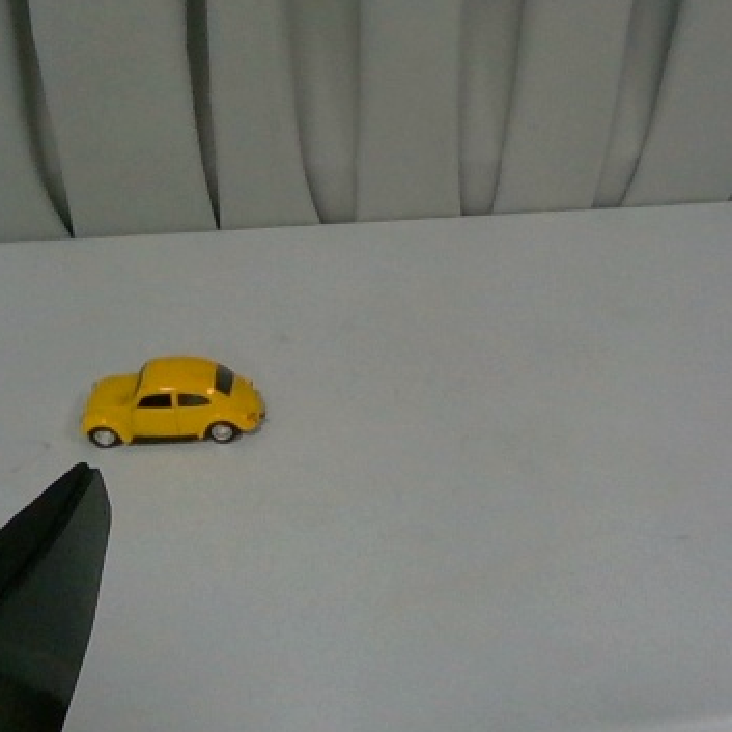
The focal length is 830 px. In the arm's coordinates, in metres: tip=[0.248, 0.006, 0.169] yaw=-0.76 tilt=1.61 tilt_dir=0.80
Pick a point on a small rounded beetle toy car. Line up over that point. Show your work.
Small rounded beetle toy car: at (181, 397)
Going straight down, the gripper lands: below the picture
Error right in the picture ≈ -0.098 m
Error up in the picture ≈ 0.305 m
Picture right, in the arm's axes = (cos(yaw), sin(yaw)) = (cos(-0.76), sin(-0.76)) = (0.725, -0.689)
Picture up, in the arm's axes = (-sin(yaw), cos(yaw)) = (0.689, 0.725)
Move = error right × picture right + error up × picture up = -0.098 × (0.725, -0.689) + 0.305 × (0.689, 0.725) = (0.139, 0.289) m
Goal = tip + move = (0.248, 0.006) + (0.139, 0.289) = (0.387, 0.295) m
Distance to move = √(0.139² + 0.289²) = 0.321 m
Lined up to begin with (within 0.02 m)? 0.321 ≥ 0.02, so no
